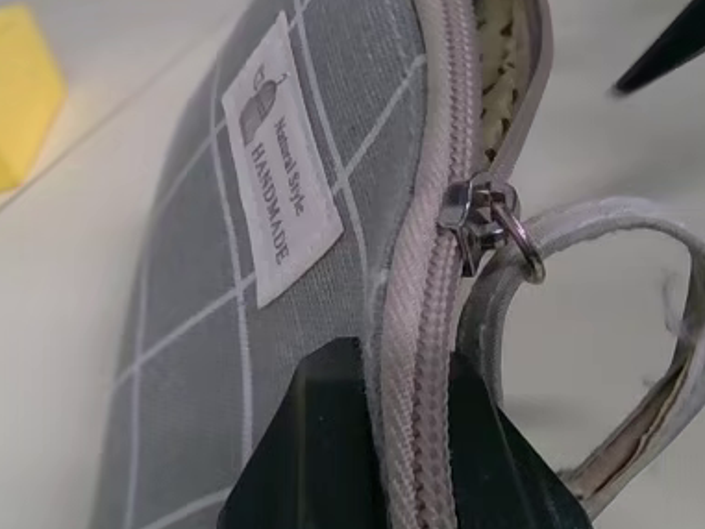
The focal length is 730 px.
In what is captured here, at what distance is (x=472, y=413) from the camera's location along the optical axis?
0.228 ft

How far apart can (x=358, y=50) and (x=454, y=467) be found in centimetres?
7.9

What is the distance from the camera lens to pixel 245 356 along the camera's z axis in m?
0.125

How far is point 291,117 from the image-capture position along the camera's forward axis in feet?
0.464

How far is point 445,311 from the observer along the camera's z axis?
74mm

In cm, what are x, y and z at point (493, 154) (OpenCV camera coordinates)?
(2.0, -1.5, 10.5)

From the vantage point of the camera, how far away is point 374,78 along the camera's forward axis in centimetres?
11.5

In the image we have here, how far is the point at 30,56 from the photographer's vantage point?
0.344 metres

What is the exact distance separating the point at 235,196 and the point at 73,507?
83 mm

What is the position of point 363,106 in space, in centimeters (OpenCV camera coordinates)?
(0.2, -2.5, 11.6)

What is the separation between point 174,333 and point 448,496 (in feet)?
0.342

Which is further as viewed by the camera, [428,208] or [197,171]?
[197,171]

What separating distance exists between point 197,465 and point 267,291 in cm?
3.3

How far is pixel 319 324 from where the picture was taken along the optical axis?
109mm

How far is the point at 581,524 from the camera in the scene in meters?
0.064

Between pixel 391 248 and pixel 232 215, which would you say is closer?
pixel 391 248

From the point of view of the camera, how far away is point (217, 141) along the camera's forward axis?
17.5 cm

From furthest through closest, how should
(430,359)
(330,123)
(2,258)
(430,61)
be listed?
(2,258) → (330,123) → (430,61) → (430,359)

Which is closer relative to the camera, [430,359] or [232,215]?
[430,359]

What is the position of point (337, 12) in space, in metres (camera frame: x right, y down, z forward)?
(-0.003, -0.045, 0.133)

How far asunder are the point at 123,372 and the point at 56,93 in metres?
0.229

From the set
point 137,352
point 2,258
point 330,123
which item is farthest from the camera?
point 2,258

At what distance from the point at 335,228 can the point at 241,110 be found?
0.065 m
